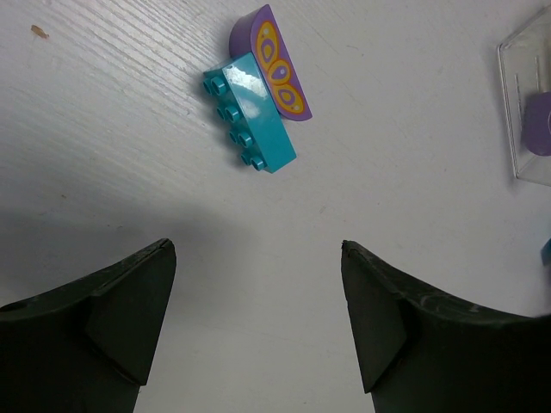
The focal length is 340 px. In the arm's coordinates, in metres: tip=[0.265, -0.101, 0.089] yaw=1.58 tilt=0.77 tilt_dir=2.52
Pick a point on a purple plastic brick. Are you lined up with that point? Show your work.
Purple plastic brick: pixel (244, 34)
Spot straight below the gripper: (200, 206)
Offset right in the image ~ 0.021 m
Offset up in the image ~ 0.097 m
Image right, in the arm's axes = (cos(yaw), sin(yaw)) = (cos(1.58), sin(1.58)) = (-0.009, 1.000)
Image up, in the arm's axes = (-sin(yaw), cos(yaw)) = (-1.000, -0.009)
Move = offset right * image right + offset up * image up = 0.021 * (-0.009, 1.000) + 0.097 * (-1.000, -0.009) = (-0.097, 0.020) m
Target = tip + move = (0.265, -0.101) + (-0.097, 0.020) = (0.168, -0.081) m
Length of the move = sqrt((-0.097)**2 + 0.020**2) = 0.099 m
Lined up (within 0.02 m)? 0.099 >= 0.02, so no
